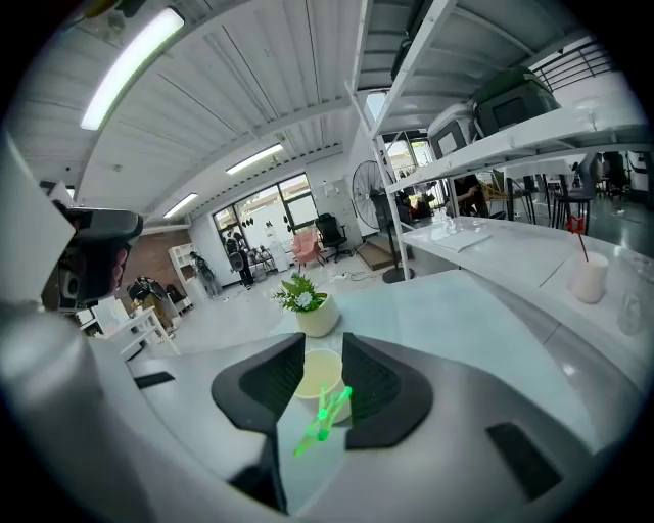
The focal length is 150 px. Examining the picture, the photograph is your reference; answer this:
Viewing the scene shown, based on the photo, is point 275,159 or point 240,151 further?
point 275,159

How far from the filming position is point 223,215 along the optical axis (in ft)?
14.06

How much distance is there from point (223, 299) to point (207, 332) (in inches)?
62.40

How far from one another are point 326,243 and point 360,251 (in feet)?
2.65

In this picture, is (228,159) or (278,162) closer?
(228,159)

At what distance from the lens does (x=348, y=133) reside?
2806 millimetres

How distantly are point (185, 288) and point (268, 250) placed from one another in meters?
2.73

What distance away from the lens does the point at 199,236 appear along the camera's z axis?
170.67 inches

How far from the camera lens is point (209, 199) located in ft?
13.00

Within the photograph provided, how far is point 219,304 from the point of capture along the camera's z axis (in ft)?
10.54

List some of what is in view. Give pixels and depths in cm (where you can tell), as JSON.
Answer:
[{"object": "cup", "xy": [319, 370], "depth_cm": 20.2}, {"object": "star stick", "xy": [322, 417]}]

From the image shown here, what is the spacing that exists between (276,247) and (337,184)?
2.35 meters

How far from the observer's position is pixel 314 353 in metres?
0.22

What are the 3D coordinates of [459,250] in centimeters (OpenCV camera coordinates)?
(57.2, -3.7, 54.9)

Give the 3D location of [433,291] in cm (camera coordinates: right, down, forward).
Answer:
(30.5, 9.2, 38.6)

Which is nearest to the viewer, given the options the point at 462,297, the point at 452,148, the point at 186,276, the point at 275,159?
the point at 462,297

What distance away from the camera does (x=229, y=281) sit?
470.0 cm

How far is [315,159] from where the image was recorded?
12.265 ft
